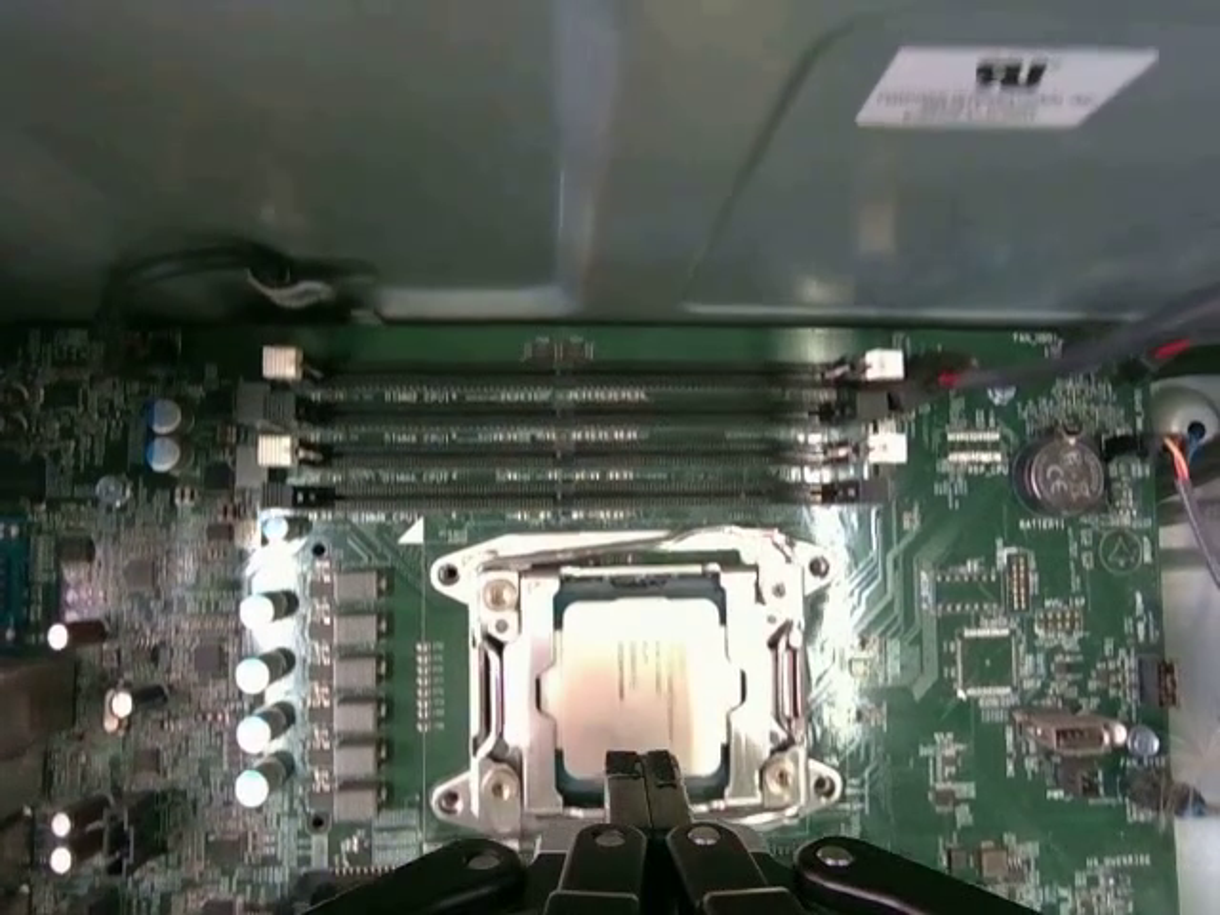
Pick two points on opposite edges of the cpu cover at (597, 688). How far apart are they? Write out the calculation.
Physical span ~ 8.4 cm
Edge pixels: (467, 693), (808, 681)
Apparent span = sqrt((808 - 467)**2 + (693 - 681)**2) = 341 px
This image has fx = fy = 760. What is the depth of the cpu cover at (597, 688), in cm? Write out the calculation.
Distance from the camera = focal length * physical span / apparent span = 760 * 8.4 / 341 = 18.7 cm
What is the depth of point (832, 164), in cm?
11.2
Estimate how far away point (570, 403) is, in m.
0.191
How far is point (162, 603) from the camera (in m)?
0.183
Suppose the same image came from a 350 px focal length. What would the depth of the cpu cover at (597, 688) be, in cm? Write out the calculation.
Distance from the camera = focal length * physical span / apparent span = 350 * 8.4 / 341 = 8.6 cm
